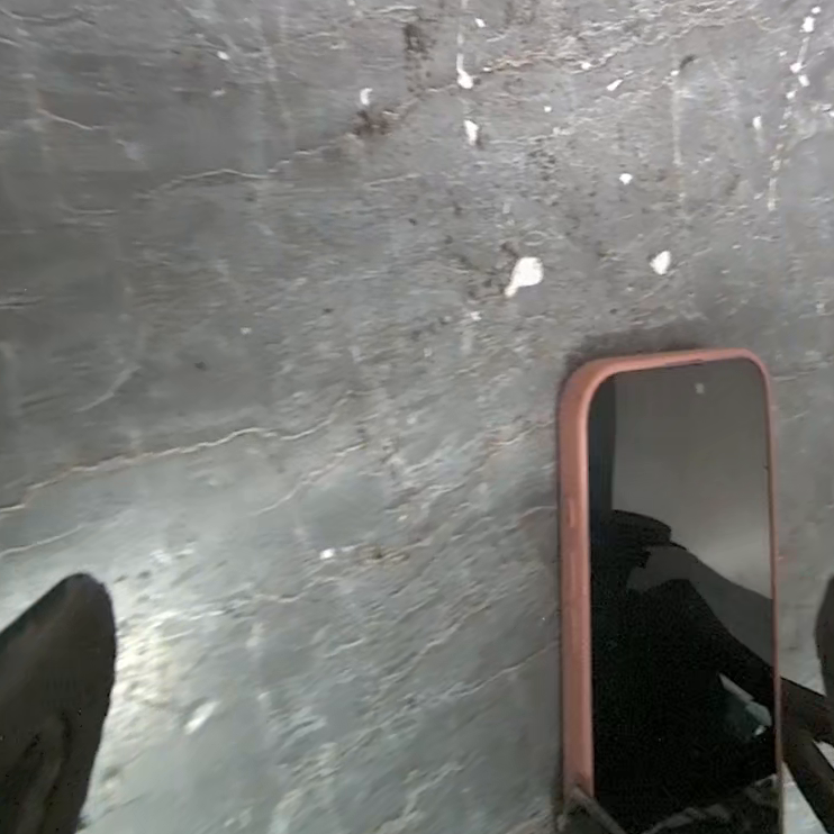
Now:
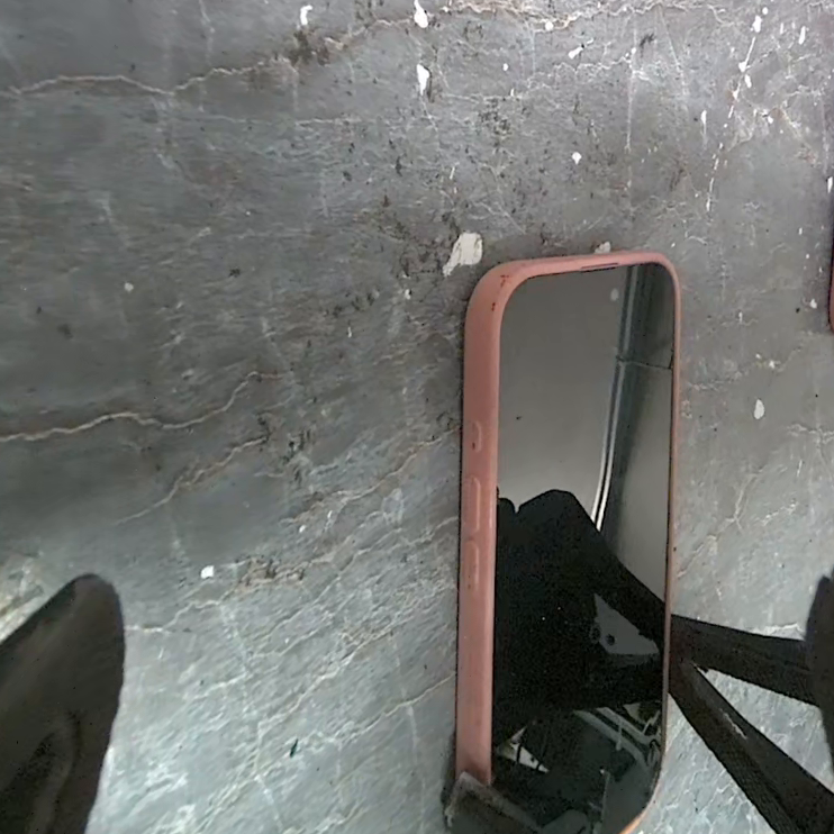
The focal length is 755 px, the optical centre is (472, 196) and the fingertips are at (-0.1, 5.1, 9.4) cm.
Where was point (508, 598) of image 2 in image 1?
[605, 617]
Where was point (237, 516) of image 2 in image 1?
[347, 508]
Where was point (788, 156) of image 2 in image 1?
out of view
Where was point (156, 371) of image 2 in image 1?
[273, 394]
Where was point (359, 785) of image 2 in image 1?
[473, 737]
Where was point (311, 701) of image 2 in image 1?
[424, 663]
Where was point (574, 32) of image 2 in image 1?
[612, 66]
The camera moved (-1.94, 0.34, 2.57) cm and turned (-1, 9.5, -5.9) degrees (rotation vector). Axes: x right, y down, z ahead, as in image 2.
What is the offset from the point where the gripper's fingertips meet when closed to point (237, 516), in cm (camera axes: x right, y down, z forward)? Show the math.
Same point in image 1: (347, 508)
Lens distortion: small
Without the rotation = (347, 508) rotated by (1, -9.5, 5.9) degrees = (182, 485)
Parallax in x = 182 - 237 = -55 px
Pixels from centre = 182 - 472 = -290 px
Depth = (focal length · move right - pixels from centre · move ahead) / parallax = (755 · (-1.94) - (-290) · 2.57) / (-55) = (-1464.7 - (-745.3)) / (-55) = -719.4 / (-55) = 13.1 cm
Right of the camera ≈ -4.0 cm
Down from the camera ≈ 5.2 cm
From the fingertips = (right, down, depth) - fingertips = (-4.0, 5.2, 13.1) - (-0.1, 5.1, 9.4) = (-3.9, 0.1, 3.7) cm
Is that point where the fingertips would close? no
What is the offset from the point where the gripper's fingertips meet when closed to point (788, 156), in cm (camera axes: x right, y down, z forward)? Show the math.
Same point in image 1: out of view, so can't triangulate
Depth by eye ≈ 28.8 cm
Right of the camera = (x - centre x) · depth / focal length = (788 - 472) · 28.8 / 755 = 12.1 cm
Down from the camera = (y - centre y) · depth / focal length = (156 - 196) · 28.8 / 755 = -1.5 cm
From the fingertips = (right, down, depth) - fingertips = (12.1, -1.5, 28.8) - (-0.1, 5.1, 9.4) = (12.2, -6.6, 19.4) cm
Is that point where the fingertips would close? no
